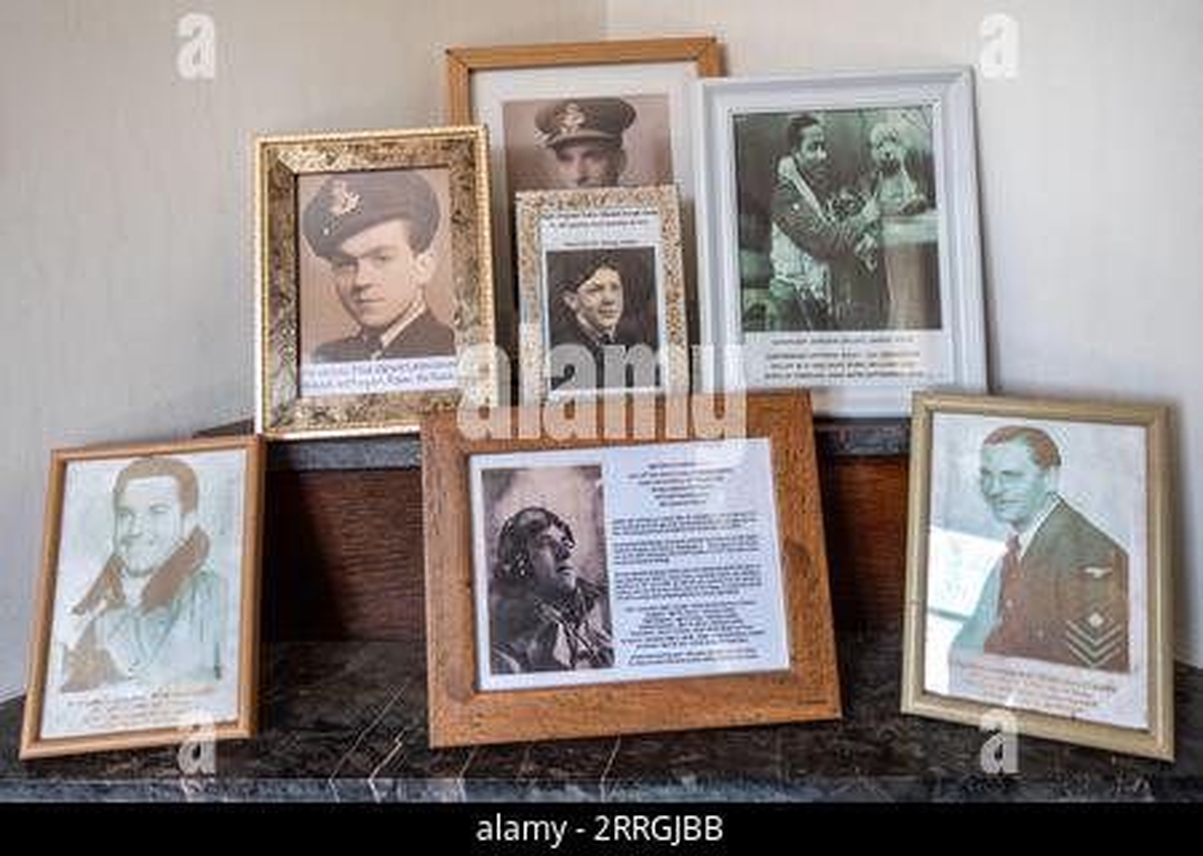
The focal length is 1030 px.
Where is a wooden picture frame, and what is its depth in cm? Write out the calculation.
Pixel: (621, 688)
Endpoints: (429, 603), (824, 555)
Size in the image = √((824 − 429)² + (603 − 555)²) = 398 px
True size ≈ 33.5 cm
Distance from the camera = focal length × true size / size in the image = 1030 × 33.5 / 398 = 86.7 cm
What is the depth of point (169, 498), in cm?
90.5
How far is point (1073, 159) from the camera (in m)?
0.935
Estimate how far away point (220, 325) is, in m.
1.052
